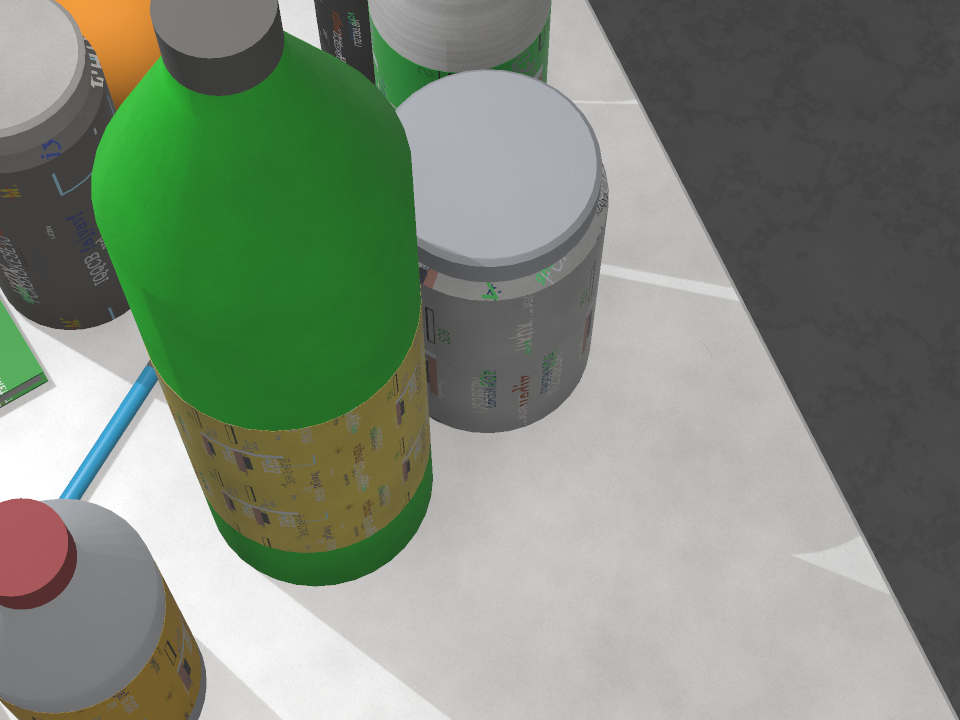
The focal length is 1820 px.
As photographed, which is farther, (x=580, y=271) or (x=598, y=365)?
(x=598, y=365)

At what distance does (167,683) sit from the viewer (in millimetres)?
612

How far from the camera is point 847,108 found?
1.859 meters

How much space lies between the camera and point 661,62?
6.177 feet

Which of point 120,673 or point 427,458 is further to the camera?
point 427,458

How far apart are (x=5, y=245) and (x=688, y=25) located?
52.34 inches

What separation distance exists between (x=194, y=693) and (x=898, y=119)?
4.465 ft

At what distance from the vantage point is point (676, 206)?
76.1 centimetres

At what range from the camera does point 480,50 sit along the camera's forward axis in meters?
0.635

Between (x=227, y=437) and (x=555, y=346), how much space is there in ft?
0.475

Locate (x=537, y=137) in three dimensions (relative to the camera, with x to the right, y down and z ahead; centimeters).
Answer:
(1.9, -7.4, 61.0)

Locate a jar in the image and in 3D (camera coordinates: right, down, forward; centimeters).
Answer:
(504, 245), at (0.8, -3.7, 59.3)

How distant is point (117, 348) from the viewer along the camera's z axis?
0.734 metres

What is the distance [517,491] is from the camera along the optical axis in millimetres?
708

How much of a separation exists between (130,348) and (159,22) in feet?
1.062

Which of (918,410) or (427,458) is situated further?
(918,410)

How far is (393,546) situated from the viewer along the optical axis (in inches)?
27.01

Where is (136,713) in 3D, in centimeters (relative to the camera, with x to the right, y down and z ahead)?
(-11.4, 11.7, 60.5)
